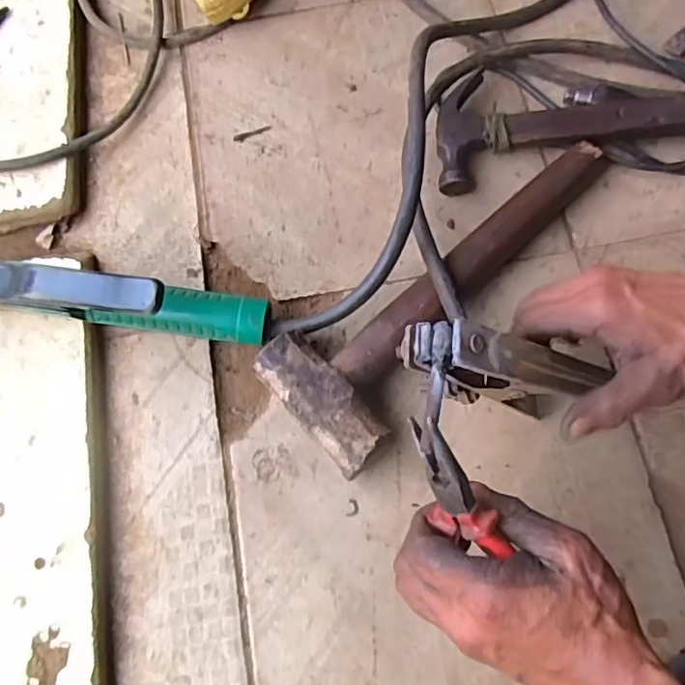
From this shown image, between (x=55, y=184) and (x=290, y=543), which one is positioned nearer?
(x=290, y=543)

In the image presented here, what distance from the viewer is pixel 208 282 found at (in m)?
0.481

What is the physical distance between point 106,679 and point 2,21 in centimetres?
58.7

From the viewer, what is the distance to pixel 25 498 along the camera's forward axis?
1.397ft

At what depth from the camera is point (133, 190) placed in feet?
1.662

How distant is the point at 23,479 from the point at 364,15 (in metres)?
0.504

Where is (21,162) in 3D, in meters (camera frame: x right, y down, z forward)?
(-0.275, -0.155, 0.497)

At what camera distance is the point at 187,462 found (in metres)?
0.437

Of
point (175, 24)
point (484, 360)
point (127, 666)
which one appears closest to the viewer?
point (484, 360)

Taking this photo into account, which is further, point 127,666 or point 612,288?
point 127,666

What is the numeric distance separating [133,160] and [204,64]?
0.389ft

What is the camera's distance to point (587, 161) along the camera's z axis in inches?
17.89

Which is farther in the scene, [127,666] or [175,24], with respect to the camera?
[175,24]

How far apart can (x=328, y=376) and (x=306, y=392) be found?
0.062 ft

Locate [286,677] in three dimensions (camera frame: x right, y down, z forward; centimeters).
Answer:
(-3.7, 22.4, 39.5)

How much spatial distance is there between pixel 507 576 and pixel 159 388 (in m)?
0.291

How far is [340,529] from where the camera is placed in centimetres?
41.4

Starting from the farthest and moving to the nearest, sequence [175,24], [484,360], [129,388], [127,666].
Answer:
[175,24]
[129,388]
[127,666]
[484,360]

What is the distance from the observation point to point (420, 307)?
0.425 m

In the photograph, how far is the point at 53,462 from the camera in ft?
1.417

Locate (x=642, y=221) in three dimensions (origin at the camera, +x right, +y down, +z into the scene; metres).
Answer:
(0.249, -0.100, 0.470)

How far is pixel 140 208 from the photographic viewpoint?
50.2cm

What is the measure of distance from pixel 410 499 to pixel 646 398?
18.0 cm
